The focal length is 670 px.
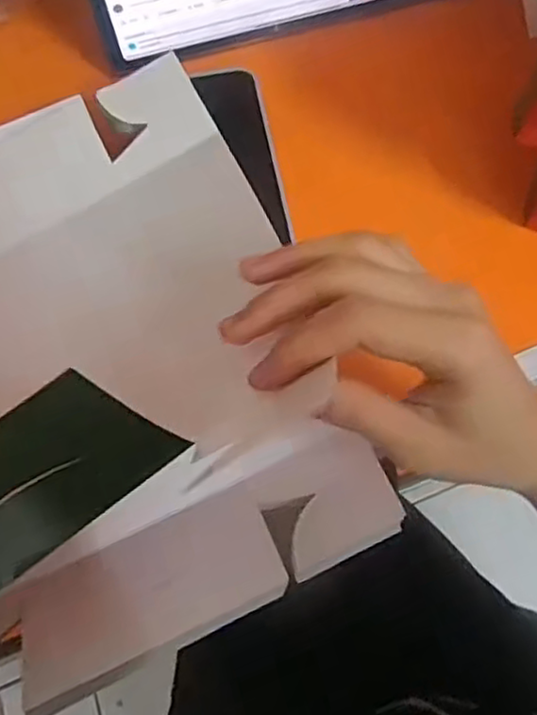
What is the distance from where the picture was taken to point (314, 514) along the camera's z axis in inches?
12.23

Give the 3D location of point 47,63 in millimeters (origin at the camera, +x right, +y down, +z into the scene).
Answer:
(-151, -200, 442)

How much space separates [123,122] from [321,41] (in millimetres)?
155

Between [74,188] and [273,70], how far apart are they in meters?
0.151

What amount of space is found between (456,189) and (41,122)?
243 mm

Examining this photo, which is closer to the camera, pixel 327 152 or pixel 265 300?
pixel 265 300

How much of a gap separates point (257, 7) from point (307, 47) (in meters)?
0.042

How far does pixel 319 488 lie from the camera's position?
0.316m

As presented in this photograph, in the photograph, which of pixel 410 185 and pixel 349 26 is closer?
pixel 410 185

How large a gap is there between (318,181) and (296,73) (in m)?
0.079

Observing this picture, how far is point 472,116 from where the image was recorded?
37.8 cm

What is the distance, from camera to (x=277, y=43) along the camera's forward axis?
43.5 cm

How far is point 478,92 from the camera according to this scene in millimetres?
375

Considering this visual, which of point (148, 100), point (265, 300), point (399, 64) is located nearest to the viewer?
point (265, 300)

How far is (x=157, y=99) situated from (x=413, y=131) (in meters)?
0.153

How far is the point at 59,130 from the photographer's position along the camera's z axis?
0.375m

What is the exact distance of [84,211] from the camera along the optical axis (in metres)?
0.366

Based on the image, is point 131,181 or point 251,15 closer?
point 131,181

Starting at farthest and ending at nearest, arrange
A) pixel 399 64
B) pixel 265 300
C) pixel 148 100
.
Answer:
pixel 399 64 → pixel 148 100 → pixel 265 300

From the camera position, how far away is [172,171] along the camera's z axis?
35.8 centimetres

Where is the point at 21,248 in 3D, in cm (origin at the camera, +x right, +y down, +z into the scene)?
(-13.4, -6.0, 36.7)

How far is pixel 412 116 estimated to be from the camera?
0.390m

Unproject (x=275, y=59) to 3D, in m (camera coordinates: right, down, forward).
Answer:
(0.004, -0.196, 0.422)
